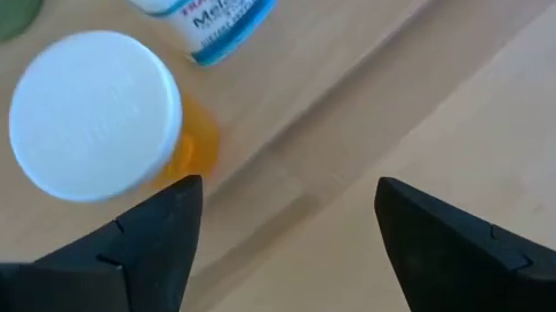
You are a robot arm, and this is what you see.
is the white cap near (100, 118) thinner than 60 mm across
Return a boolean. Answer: True
